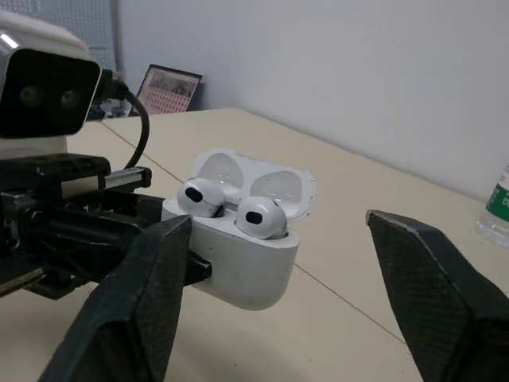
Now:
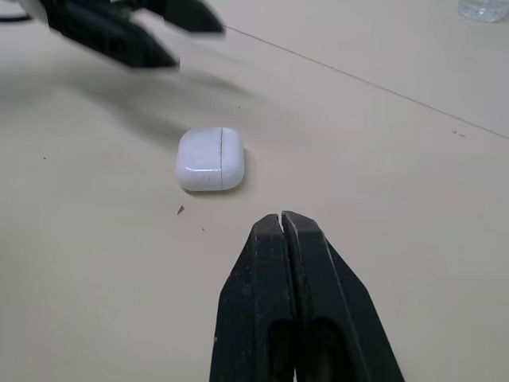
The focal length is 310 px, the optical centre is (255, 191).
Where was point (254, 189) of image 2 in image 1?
out of view
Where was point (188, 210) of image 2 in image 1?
out of view
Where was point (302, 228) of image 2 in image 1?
on the gripper
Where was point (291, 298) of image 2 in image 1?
on the gripper
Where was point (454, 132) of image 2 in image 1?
out of view
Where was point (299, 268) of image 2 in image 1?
on the gripper
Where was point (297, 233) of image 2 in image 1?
on the gripper
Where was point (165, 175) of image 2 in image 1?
out of view
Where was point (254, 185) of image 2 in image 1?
out of view
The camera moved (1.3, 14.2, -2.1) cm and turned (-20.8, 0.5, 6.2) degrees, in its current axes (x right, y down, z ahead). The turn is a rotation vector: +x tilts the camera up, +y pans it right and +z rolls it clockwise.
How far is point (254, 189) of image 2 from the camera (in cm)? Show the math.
Match in image 1: out of view, so can't triangulate
Depth by eye ≈ 20.1 cm
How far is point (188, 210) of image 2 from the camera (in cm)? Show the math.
Match in image 1: out of view, so can't triangulate
Depth by eye ≈ 19.1 cm
